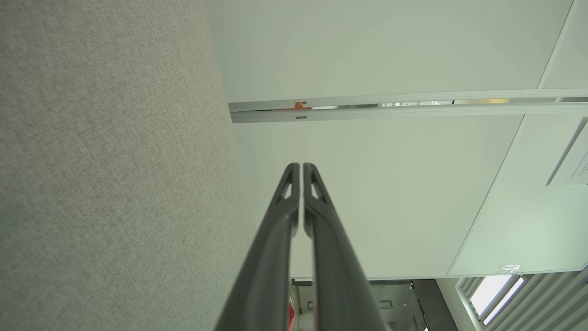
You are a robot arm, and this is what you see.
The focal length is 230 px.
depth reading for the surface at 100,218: 0.151 metres
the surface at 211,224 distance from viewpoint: 0.307 metres
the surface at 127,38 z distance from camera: 0.177 metres
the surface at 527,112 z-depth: 0.696 metres
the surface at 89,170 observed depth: 0.144 metres
